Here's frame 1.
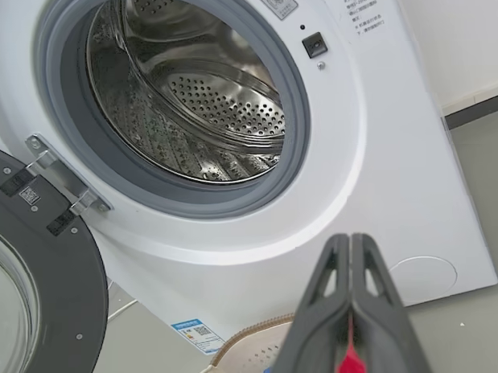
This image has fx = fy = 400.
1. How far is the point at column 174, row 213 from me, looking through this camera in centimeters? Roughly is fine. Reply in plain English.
The scene depth at the point at column 174, row 213 is 66 cm.
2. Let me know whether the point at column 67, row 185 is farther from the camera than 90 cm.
no
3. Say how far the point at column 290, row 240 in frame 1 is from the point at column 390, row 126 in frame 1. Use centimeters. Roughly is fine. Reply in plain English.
The Euclidean distance from the point at column 290, row 240 in frame 1 to the point at column 390, row 126 in frame 1 measures 24 cm.
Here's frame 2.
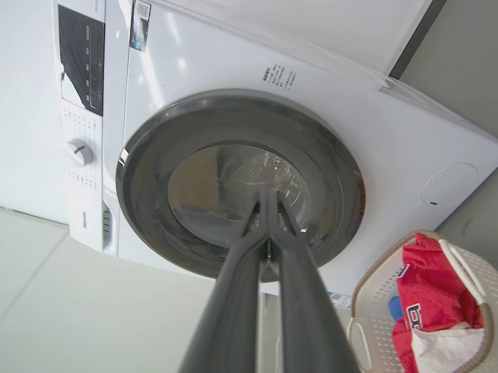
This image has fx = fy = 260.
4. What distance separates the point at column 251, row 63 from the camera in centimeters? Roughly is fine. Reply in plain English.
In camera coordinates, the point at column 251, row 63 has a depth of 38 cm.
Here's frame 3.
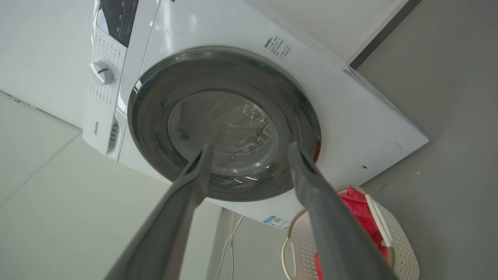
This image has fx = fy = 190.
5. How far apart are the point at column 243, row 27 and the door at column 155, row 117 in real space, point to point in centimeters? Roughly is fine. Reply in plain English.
The estimated distance from the door at column 155, row 117 to the point at column 243, row 27 is 29 cm.
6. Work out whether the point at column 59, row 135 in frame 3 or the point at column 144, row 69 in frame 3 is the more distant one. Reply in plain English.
As for the point at column 59, row 135 in frame 3 and the point at column 144, row 69 in frame 3, the farther away is the point at column 59, row 135 in frame 3.
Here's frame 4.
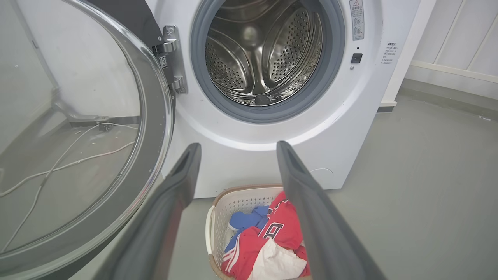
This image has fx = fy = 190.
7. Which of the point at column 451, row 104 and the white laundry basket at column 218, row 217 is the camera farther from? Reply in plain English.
When the point at column 451, row 104 and the white laundry basket at column 218, row 217 are compared by camera distance, the farther is the point at column 451, row 104.
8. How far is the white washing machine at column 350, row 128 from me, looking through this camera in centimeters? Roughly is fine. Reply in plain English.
The distance from the camera to the white washing machine at column 350, row 128 is 53 cm.
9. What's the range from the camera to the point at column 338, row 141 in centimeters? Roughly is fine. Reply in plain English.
From the viewpoint of this photo, the point at column 338, row 141 is 55 cm away.
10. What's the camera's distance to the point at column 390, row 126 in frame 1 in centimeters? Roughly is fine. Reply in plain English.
The point at column 390, row 126 in frame 1 appears at a camera distance of 45 cm.
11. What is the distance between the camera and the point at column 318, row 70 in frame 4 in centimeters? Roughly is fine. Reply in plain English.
The scene depth at the point at column 318, row 70 in frame 4 is 47 cm.
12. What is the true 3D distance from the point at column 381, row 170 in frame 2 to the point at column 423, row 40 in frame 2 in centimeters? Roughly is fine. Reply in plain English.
The vector from the point at column 381, row 170 in frame 2 to the point at column 423, row 40 in frame 2 has a length of 69 cm.
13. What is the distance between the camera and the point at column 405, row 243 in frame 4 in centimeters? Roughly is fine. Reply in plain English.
From the look of it, the point at column 405, row 243 in frame 4 is 55 cm from the camera.
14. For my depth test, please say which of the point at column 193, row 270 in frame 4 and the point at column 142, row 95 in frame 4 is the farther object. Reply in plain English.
Looking at the point at column 193, row 270 in frame 4 and the point at column 142, row 95 in frame 4, the one further back is the point at column 193, row 270 in frame 4.
